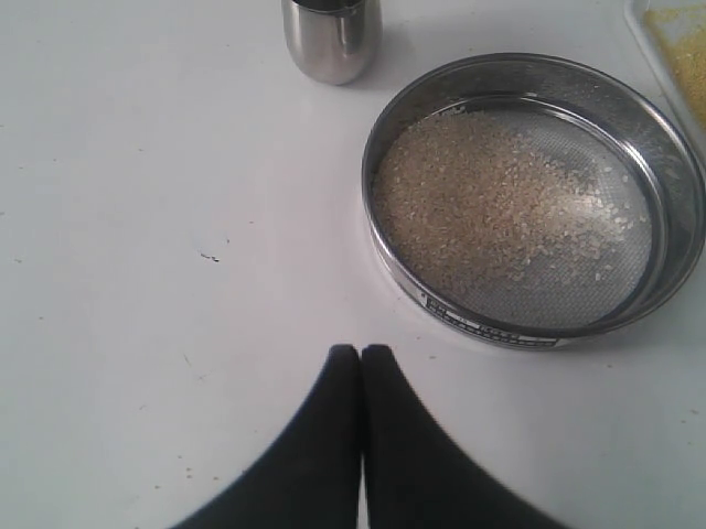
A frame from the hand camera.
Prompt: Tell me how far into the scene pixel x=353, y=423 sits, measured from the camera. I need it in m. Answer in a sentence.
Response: From where the picture was taken, pixel x=353, y=423 is about 0.085 m away.

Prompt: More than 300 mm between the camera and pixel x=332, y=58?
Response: Yes

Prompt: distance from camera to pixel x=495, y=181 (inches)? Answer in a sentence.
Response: Pixel x=495, y=181 is at a depth of 15.2 in.

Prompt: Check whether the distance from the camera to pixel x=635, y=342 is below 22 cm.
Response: No

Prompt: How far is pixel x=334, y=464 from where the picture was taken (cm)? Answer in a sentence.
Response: Pixel x=334, y=464 appears at a camera distance of 7.2 cm.

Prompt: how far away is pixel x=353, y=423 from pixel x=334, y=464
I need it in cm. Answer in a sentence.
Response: Measured in 3D, the distance from pixel x=334, y=464 to pixel x=353, y=423 is 1.3 cm.

